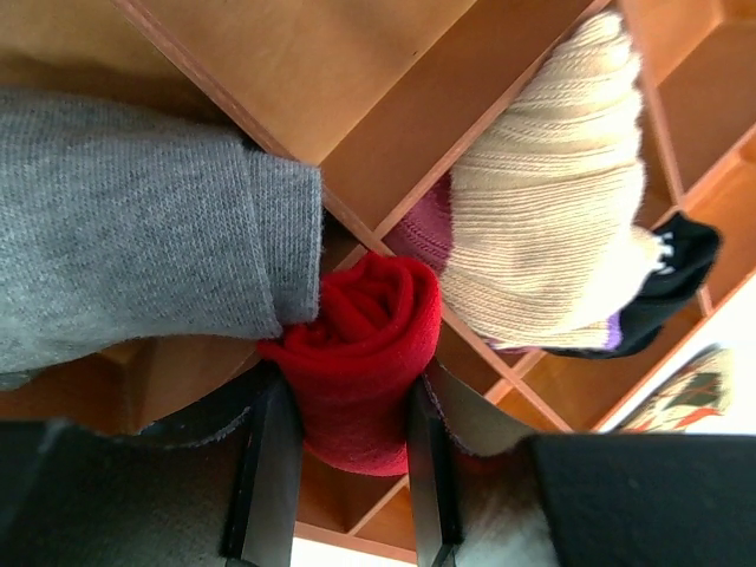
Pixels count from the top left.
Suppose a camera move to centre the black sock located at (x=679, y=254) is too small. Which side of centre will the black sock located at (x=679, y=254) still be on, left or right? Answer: right
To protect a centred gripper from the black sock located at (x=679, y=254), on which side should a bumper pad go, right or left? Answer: right
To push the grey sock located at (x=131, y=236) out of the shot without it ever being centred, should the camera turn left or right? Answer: right
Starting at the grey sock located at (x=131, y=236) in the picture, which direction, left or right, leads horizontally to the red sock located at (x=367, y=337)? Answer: right
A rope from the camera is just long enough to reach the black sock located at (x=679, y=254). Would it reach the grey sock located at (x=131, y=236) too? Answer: yes
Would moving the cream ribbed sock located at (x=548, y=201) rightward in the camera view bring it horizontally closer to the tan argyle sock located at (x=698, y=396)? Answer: yes
